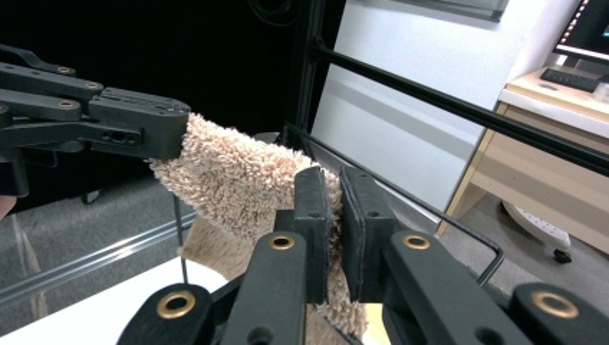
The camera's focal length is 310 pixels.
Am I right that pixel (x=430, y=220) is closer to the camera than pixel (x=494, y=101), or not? no
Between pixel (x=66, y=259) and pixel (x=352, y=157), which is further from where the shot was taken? pixel (x=352, y=157)
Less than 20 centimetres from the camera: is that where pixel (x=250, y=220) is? yes
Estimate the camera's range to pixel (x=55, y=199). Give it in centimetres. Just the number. 123.0
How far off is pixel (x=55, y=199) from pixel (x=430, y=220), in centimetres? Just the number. 161.8
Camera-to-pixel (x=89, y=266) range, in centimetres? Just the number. 114.5
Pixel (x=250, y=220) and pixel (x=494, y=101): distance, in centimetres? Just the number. 121.6
